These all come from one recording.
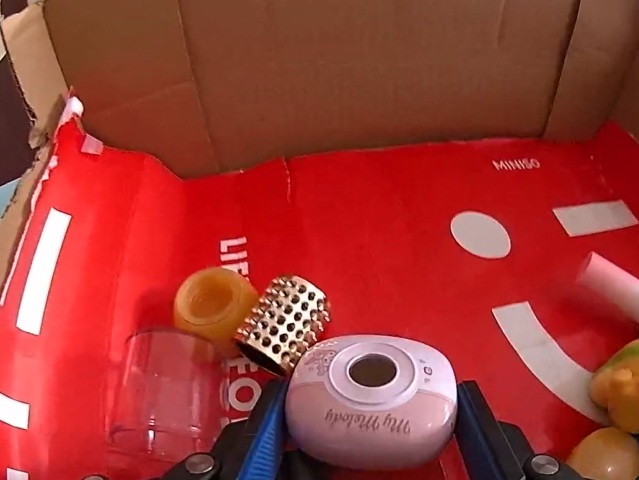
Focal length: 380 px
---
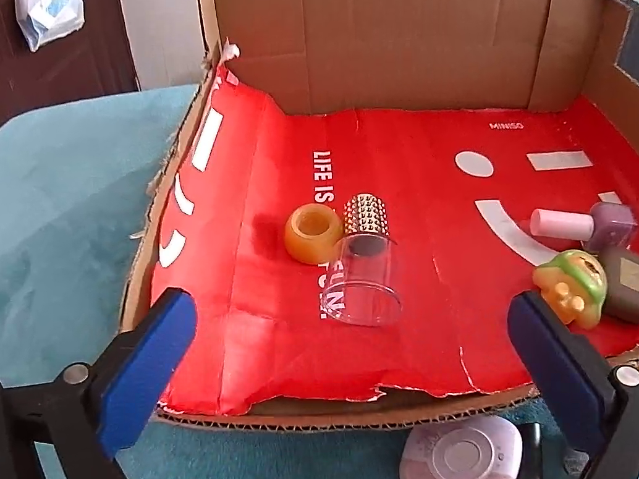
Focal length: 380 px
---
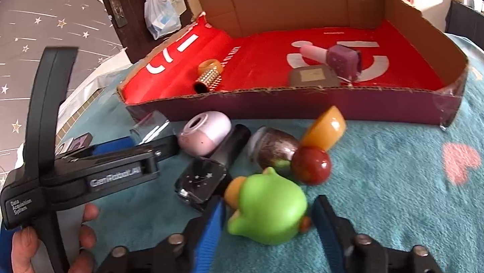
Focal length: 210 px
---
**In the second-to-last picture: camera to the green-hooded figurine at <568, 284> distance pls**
17.0 centimeters

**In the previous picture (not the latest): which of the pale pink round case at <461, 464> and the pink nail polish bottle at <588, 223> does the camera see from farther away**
The pink nail polish bottle

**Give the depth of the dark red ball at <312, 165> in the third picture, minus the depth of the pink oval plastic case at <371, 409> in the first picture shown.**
2.4 centimeters

